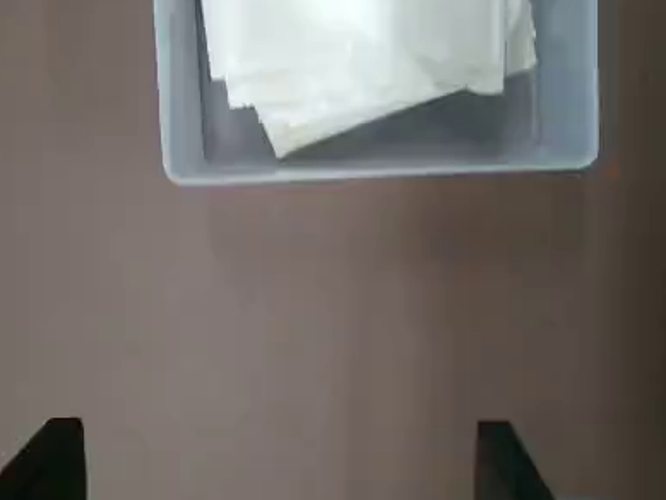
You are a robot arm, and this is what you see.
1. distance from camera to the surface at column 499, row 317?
approximately 0.606 m
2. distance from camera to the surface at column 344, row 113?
approximately 0.536 m
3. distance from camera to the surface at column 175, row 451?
approximately 0.626 m
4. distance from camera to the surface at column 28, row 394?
approximately 0.617 m
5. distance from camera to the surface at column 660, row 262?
approximately 0.596 m
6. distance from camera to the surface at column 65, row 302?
approximately 0.604 m
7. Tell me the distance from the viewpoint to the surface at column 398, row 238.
approximately 0.597 m
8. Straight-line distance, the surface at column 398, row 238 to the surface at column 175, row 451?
approximately 0.286 m
